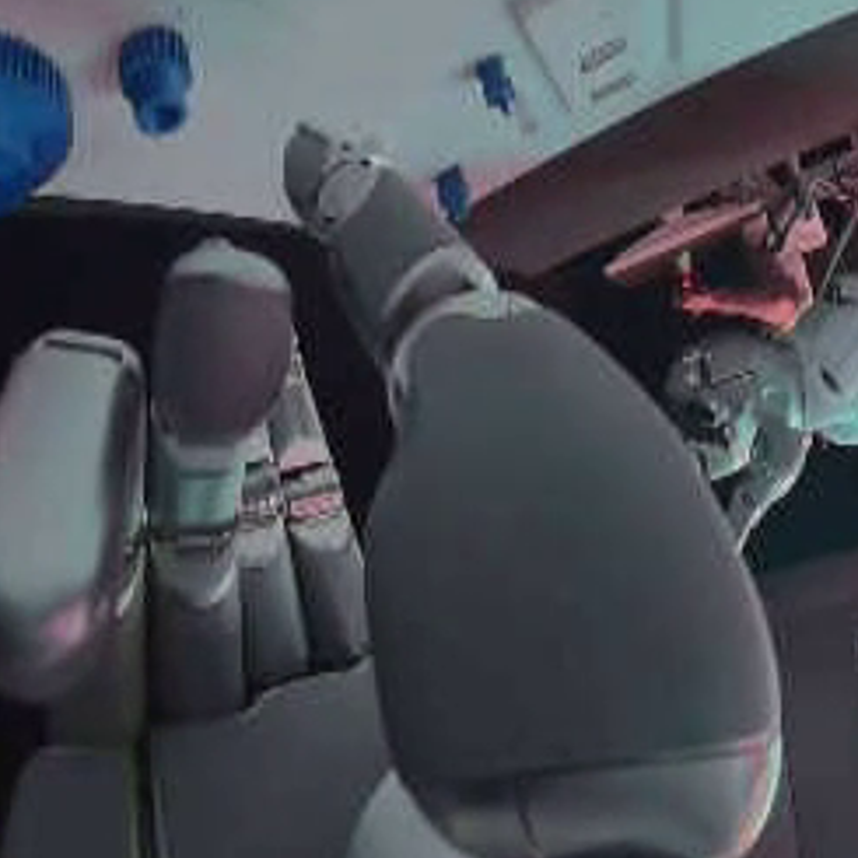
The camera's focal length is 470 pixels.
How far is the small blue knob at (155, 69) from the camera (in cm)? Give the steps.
Real span ~ 2.7 cm
Opposite edges: (155, 26), (155, 134)
Span in pixels = 134 - 26 = 108 px
Depth = focal length * real span / span in pixels = 470 * 2.7 / 108 = 11.8 cm
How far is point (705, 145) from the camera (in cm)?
36.4
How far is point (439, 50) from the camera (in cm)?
17.2
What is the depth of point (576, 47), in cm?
17.7
